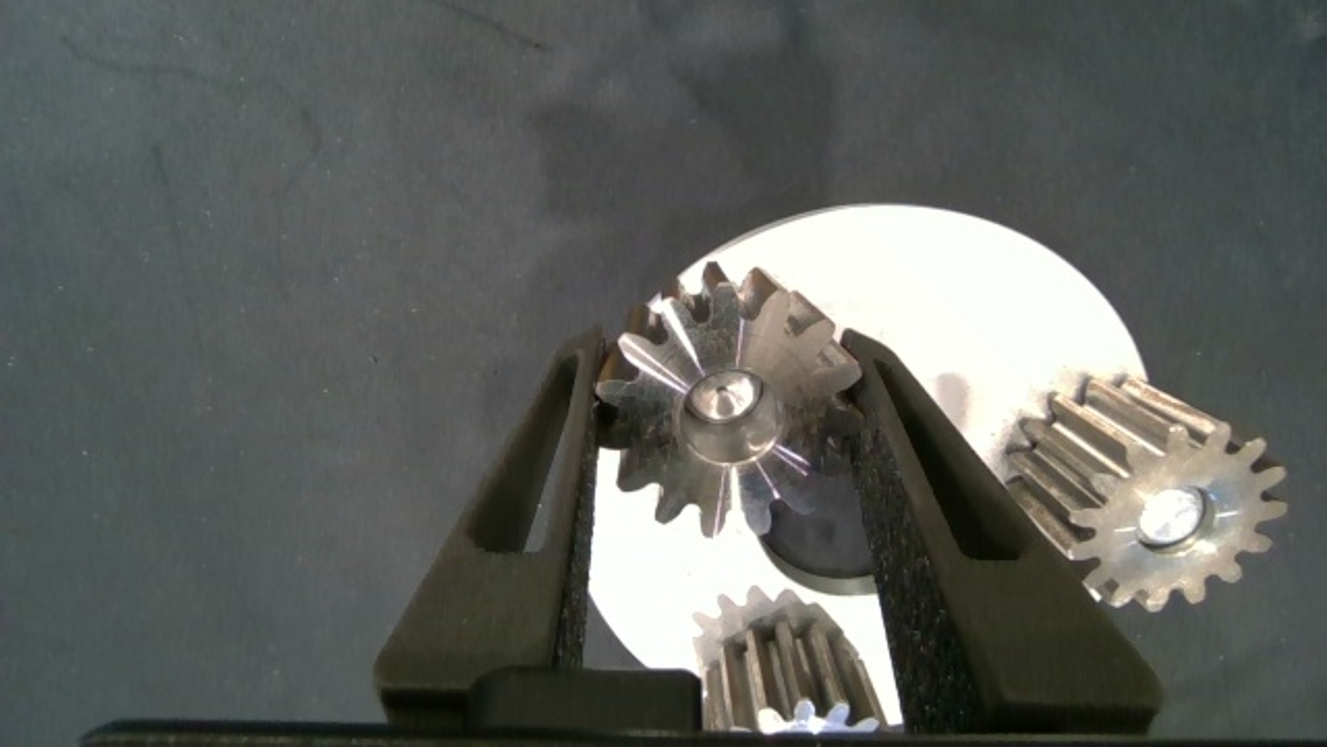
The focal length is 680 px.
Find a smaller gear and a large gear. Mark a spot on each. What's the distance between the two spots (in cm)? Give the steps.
Smaller gear: pixel (780, 662), depth: about 15.5 cm
Large gear: pixel (1141, 488), depth: about 13.1 cm
Difference across the image: about 8.0 cm
Depth difference = 15.5 - 13.1 = 2.4 cm
Total distance = sqrt(difference across the image^2 + depth difference^2) = sqrt(8.0^2 + 2.4^2) = 8.4 cm
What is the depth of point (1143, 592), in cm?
13.9
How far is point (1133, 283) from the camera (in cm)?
15.1
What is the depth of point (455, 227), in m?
0.14
